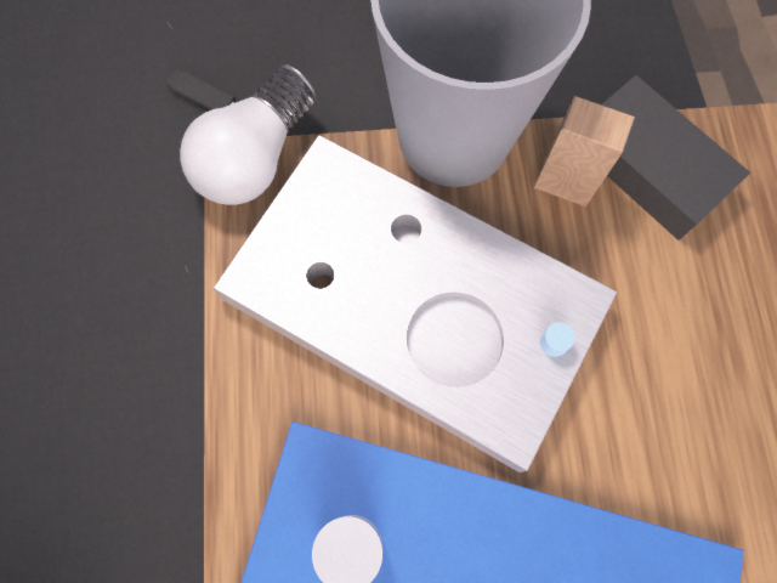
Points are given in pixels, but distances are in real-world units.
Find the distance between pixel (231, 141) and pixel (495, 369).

16.7 cm

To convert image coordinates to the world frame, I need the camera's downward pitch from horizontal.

73 deg

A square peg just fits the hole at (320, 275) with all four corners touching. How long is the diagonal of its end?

1.4 cm

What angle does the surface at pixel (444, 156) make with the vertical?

7 deg

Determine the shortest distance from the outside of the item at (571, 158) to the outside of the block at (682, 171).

0.5 cm

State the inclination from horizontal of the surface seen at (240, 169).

49 deg

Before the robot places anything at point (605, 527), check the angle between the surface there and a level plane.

0 deg

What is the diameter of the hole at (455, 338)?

4.7 cm

